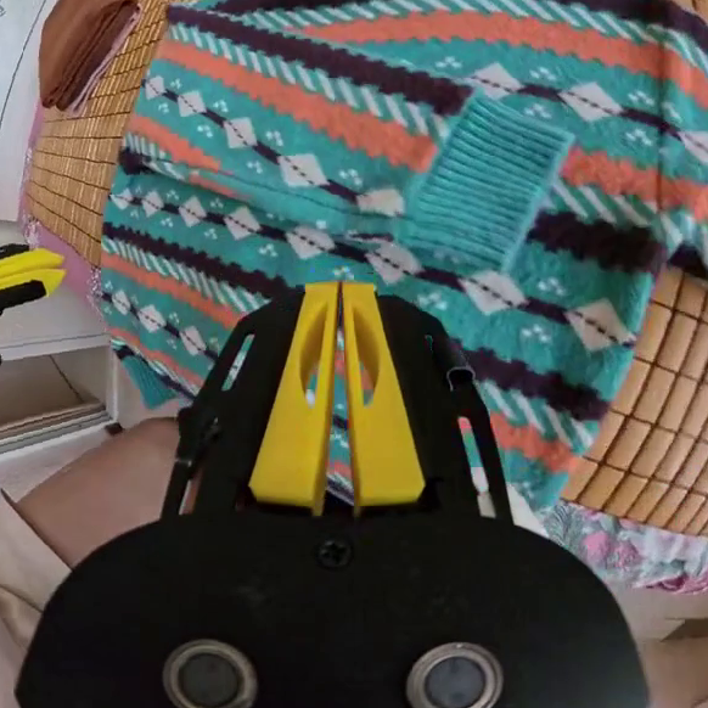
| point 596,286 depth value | 172 millimetres |
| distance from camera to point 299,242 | 254 millimetres |
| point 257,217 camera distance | 266 millimetres |
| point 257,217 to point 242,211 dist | 19 millimetres |
